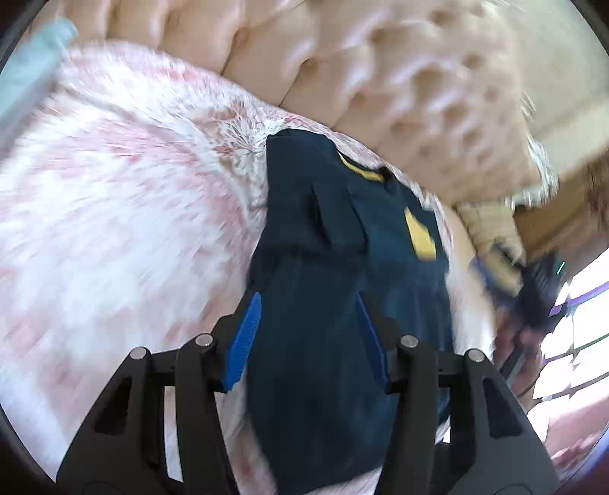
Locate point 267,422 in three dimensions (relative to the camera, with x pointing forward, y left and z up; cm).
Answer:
(14.6, 3.2, -14.6)

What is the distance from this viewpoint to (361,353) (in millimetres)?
212

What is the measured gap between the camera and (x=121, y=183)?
0.140 meters

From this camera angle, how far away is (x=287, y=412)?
15.7 centimetres

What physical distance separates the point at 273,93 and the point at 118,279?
1.371ft

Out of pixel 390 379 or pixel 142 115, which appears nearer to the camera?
pixel 390 379

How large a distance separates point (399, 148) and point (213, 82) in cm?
48.7

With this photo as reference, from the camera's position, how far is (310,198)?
0.255 meters

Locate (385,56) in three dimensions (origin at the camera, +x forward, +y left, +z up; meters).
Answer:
(0.336, -0.154, 0.359)

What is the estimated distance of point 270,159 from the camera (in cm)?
26.9

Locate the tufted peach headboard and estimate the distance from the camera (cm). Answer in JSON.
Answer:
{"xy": [381, 88], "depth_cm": 40.2}

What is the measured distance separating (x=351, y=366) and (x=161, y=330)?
0.554 ft

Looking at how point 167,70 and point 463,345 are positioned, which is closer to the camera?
point 167,70

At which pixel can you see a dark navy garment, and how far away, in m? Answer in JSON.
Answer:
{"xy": [324, 305], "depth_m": 0.217}

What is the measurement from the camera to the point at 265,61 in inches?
12.93

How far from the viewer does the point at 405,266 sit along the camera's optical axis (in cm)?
28.9

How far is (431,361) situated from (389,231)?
240mm

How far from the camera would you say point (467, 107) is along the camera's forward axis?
1.429 ft

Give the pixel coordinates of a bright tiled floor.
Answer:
(569, 340)

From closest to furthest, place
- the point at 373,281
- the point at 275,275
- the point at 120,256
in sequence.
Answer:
the point at 120,256, the point at 275,275, the point at 373,281
